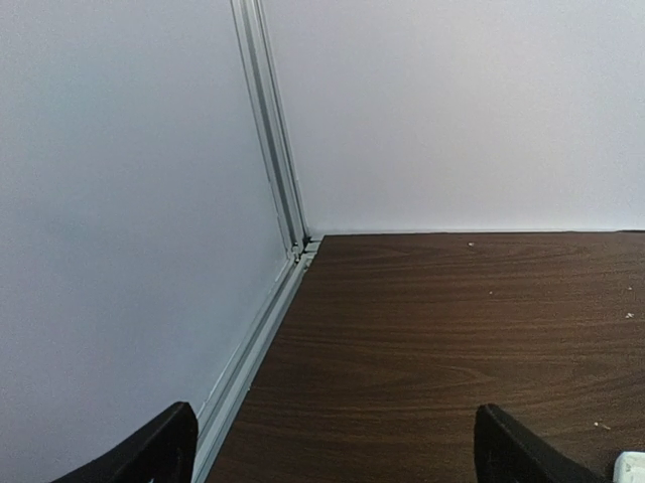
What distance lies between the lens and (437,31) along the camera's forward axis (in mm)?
337

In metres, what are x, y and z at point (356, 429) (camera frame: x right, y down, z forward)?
(0.018, 0.127, 0.219)

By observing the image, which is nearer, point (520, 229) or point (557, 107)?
point (557, 107)

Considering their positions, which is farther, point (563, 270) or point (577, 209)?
point (577, 209)

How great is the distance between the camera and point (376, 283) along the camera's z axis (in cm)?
36.9

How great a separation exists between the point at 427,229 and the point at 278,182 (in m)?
0.223

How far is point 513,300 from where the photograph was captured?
30.5cm

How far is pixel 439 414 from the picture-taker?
0.217m

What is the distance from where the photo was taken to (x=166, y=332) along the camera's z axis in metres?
0.257

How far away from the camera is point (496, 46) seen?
32.7 cm

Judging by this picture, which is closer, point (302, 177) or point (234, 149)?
point (234, 149)

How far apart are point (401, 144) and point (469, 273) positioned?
187 mm

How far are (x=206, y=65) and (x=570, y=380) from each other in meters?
0.451

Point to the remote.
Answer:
(631,465)

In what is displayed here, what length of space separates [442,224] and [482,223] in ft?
0.187

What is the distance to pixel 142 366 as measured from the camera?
0.225 m

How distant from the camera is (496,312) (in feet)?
0.969

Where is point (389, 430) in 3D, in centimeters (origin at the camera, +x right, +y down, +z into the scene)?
(4.1, 12.6, 21.4)
